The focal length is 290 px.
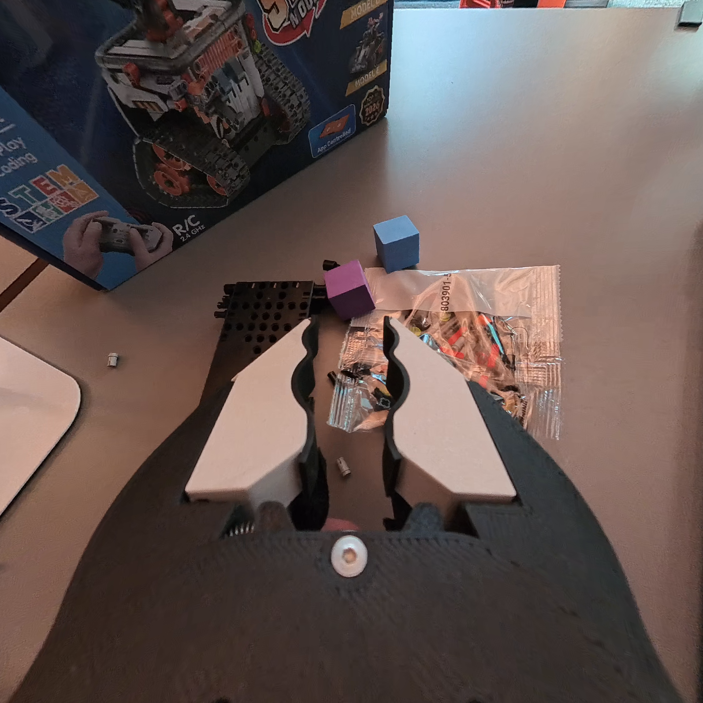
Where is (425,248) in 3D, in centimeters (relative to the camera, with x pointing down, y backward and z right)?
(-7.8, -22.5, 5.6)

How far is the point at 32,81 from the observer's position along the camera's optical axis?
0.487 ft

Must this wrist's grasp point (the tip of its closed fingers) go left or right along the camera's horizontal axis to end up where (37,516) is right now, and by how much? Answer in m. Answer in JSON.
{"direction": "left", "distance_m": 0.193}

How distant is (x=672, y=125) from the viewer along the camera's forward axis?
0.240 metres

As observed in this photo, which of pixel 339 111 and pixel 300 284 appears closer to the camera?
pixel 300 284

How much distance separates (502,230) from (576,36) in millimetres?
288

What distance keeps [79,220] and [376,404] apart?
23.7 centimetres

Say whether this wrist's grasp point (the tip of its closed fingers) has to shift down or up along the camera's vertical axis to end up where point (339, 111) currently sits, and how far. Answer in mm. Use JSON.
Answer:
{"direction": "up", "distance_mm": 198}

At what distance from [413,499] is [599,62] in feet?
1.462

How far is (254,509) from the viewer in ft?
0.209

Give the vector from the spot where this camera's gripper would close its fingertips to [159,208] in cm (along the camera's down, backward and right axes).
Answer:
(-9.5, -7.7, -14.9)

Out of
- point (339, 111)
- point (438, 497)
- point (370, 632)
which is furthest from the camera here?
point (339, 111)

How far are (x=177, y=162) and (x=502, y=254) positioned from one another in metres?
0.244

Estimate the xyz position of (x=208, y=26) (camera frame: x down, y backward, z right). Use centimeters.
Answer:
(-19.0, -17.2, -8.4)

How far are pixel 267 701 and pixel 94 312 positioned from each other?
0.302 m

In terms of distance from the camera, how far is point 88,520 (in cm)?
17.6

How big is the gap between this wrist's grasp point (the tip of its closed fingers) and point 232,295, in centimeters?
9.9

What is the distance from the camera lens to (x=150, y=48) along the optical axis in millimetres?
165

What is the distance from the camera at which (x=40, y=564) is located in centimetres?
16.9

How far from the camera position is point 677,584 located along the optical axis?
0.128 meters

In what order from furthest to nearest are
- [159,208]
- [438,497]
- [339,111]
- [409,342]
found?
1. [339,111]
2. [159,208]
3. [409,342]
4. [438,497]

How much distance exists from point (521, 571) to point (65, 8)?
27.1 centimetres

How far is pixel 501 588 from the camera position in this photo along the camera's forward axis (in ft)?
0.149

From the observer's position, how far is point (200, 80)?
0.616 feet

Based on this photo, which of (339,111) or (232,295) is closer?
(232,295)

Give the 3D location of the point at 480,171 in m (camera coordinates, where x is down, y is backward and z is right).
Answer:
(-0.153, -0.250, 0.109)

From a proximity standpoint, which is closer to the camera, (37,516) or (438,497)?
(438,497)
